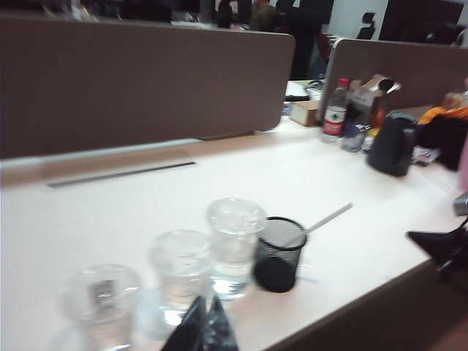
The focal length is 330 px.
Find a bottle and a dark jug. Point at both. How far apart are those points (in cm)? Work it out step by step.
Bottle: pixel (333, 120), depth ≈ 120.2 cm
Dark jug: pixel (390, 153), depth ≈ 102.9 cm
Offset in the image plane ≈ 18.4 cm
Depth offset = 120.2 - 102.9 = 17.3 cm
Distance = √(offset in the image plane² + depth offset²) = √(18.4² + 17.3²) = 25.3 cm
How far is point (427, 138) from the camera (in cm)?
126.8
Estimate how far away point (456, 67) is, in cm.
172.1
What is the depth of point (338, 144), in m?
1.249
